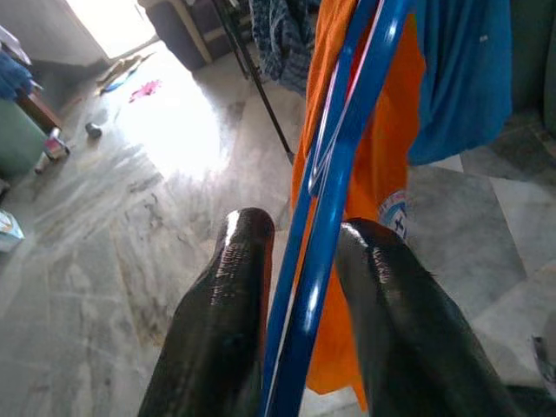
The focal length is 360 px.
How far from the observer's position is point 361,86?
0.09 m

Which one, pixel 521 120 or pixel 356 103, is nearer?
pixel 356 103

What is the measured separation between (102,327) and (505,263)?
1157 millimetres

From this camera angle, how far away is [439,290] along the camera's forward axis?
2.51 inches

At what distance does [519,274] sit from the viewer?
82.8 centimetres

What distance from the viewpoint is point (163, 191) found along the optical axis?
1.46 metres

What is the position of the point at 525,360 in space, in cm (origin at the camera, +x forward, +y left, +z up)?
(71.5, -49.2, -31.6)

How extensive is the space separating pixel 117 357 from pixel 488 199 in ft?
3.72

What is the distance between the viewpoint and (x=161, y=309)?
3.516ft

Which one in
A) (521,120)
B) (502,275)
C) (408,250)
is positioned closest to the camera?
(408,250)

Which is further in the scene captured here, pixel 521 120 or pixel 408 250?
pixel 521 120

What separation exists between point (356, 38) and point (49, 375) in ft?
4.29

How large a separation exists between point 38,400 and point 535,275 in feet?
4.47

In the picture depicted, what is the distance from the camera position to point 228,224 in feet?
0.28

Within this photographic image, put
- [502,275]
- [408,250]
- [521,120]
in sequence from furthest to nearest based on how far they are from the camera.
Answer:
[521,120], [502,275], [408,250]

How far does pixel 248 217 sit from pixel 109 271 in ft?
4.39

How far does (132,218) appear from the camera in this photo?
141.1 cm

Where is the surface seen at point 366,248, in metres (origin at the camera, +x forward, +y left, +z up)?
(0.076, -0.018, -0.009)

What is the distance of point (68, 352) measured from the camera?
1089 mm

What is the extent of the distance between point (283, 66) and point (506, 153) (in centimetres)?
73.5

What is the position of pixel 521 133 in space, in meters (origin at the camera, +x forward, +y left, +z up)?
(1.056, -0.715, 0.214)

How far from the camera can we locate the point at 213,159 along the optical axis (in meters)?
1.50

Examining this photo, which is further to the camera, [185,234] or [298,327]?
[185,234]
